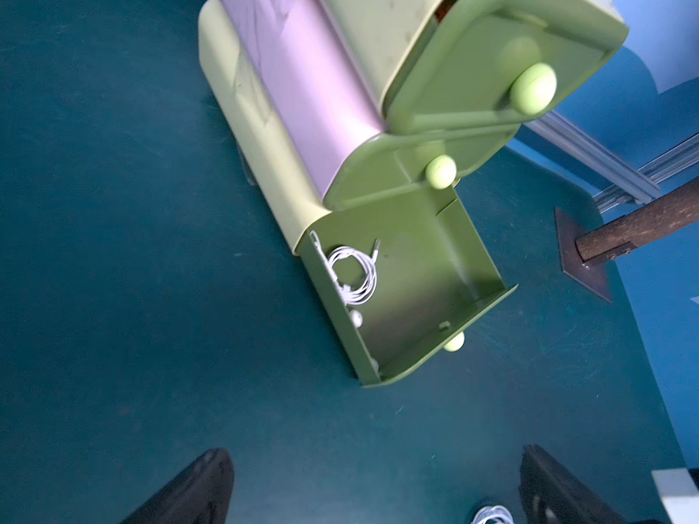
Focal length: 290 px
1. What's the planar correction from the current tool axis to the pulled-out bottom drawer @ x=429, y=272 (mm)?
Shift 59mm right and 58mm down.
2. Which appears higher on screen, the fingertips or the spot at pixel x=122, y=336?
In the picture, the spot at pixel x=122, y=336 appears higher than the fingertips.
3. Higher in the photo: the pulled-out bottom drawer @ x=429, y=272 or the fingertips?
In the photo, the pulled-out bottom drawer @ x=429, y=272 appears higher than the fingertips.
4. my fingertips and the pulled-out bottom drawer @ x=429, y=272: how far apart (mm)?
249mm in a straight line.
